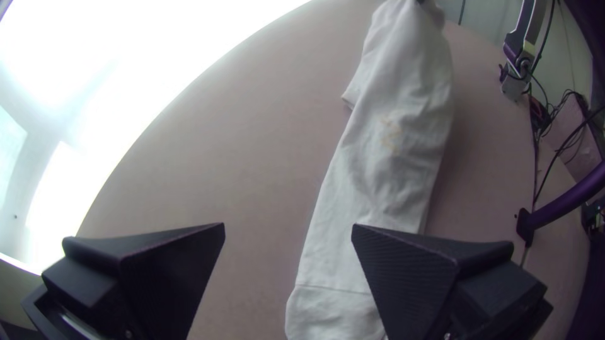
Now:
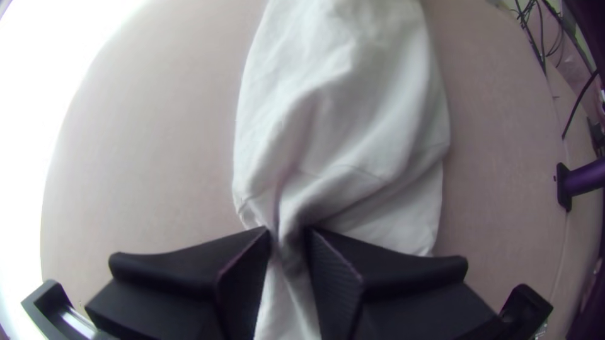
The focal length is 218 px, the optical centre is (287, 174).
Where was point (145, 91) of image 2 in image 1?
[291, 98]
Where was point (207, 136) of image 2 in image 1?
[329, 134]
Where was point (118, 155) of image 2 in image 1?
[265, 124]
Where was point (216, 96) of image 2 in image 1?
[337, 118]
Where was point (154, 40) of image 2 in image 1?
[296, 68]
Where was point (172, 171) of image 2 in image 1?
[306, 143]
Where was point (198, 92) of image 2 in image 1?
[327, 112]
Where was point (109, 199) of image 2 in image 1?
[250, 144]
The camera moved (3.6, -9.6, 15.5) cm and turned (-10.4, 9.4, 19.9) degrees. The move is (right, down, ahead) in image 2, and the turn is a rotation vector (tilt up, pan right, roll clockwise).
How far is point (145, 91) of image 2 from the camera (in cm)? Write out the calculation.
Match in image 1: (291, 98)
Lens distortion: too large to triangulate
Depth by eye ≈ 17.1 cm
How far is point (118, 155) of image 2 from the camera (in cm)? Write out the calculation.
Match in image 1: (265, 124)
Lens distortion: too large to triangulate
Depth by eye ≈ 16.1 cm
